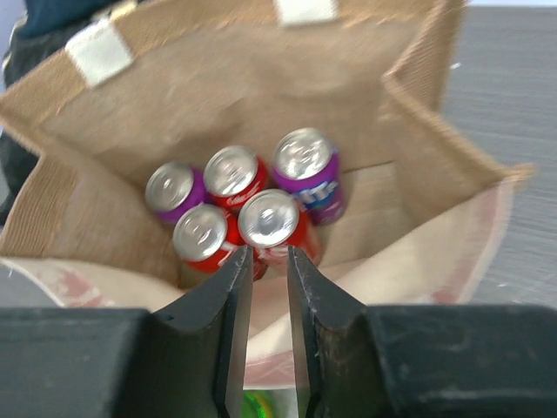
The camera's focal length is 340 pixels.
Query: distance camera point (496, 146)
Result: 0.385 m.
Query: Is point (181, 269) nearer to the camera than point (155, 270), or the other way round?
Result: Point (155, 270).
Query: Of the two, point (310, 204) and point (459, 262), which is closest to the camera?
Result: Point (459, 262).
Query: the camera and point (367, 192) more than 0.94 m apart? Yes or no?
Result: No.
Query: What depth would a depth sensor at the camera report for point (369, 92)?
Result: 0.284 m.
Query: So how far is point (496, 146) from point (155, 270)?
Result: 0.396 m.
